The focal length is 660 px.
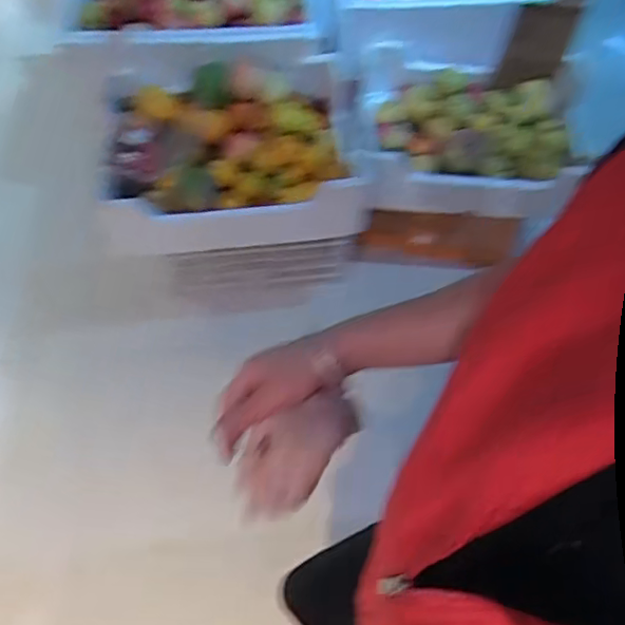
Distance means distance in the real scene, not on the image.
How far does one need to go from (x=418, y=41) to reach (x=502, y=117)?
24.4 centimetres

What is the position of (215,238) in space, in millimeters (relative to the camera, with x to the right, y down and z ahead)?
(-206, -159, 1402)

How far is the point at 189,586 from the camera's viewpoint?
4.432 ft

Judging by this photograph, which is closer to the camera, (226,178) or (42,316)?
(226,178)

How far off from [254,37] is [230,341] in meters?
0.70

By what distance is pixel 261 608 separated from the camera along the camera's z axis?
132.4cm

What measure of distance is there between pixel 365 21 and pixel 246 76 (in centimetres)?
28.0

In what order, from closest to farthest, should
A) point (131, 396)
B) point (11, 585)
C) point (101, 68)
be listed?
point (11, 585) < point (101, 68) < point (131, 396)

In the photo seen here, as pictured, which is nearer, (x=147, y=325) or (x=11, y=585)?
(x=11, y=585)

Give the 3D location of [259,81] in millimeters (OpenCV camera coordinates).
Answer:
(-116, -504, 1433)

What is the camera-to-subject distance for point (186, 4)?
4.633ft

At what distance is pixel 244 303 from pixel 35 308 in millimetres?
490

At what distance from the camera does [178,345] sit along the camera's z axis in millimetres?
1635

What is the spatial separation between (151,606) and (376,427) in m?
0.58

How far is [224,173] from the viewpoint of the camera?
135.1 cm

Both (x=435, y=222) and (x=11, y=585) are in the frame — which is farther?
(x=435, y=222)

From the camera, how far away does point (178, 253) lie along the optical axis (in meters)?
1.45

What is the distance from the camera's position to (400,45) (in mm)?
1435

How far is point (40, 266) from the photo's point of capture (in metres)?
1.47

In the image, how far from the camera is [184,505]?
1.58 m

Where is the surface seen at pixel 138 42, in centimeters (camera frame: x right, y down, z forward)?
(-37.1, -57.6, 140.2)

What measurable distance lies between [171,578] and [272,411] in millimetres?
994

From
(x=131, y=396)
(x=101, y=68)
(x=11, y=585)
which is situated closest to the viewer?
(x=11, y=585)
